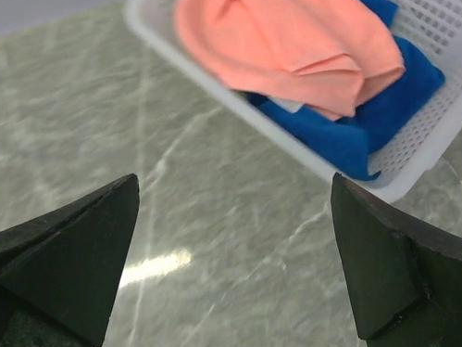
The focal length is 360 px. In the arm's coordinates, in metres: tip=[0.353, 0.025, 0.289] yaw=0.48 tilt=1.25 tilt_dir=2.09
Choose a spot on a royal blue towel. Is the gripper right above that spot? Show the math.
Royal blue towel: pixel (344, 142)
Spot straight below the gripper: (271, 245)
Error right in the image ~ 0.075 m
Error up in the image ~ 0.082 m
Image right, in the arm's axes = (cos(yaw), sin(yaw)) = (cos(0.48), sin(0.48)) = (0.887, 0.462)
Image up, in the arm's axes = (-sin(yaw), cos(yaw)) = (-0.462, 0.887)
Move = error right * image right + error up * image up = 0.075 * (0.887, 0.462) + 0.082 * (-0.462, 0.887) = (0.029, 0.107) m
Target = tip + move = (0.353, 0.025) + (0.029, 0.107) = (0.382, 0.132) m
Distance to move = sqrt(0.029**2 + 0.107**2) = 0.111 m
Lined up (within 0.02 m)? 0.111 >= 0.02, so no
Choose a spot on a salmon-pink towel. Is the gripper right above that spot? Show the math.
Salmon-pink towel: pixel (267, 19)
Spot straight below the gripper: (271, 245)
Error right in the image ~ 0.007 m
Error up in the image ~ 0.233 m
Image right, in the arm's axes = (cos(yaw), sin(yaw)) = (cos(0.48), sin(0.48)) = (0.887, 0.462)
Image up, in the arm's axes = (-sin(yaw), cos(yaw)) = (-0.462, 0.887)
Move = error right * image right + error up * image up = 0.007 * (0.887, 0.462) + 0.233 * (-0.462, 0.887) = (-0.101, 0.210) m
Target = tip + move = (0.353, 0.025) + (-0.101, 0.210) = (0.252, 0.235) m
Distance to move = sqrt((-0.101)**2 + 0.210**2) = 0.233 m
Lined up (within 0.02 m)? 0.233 >= 0.02, so no
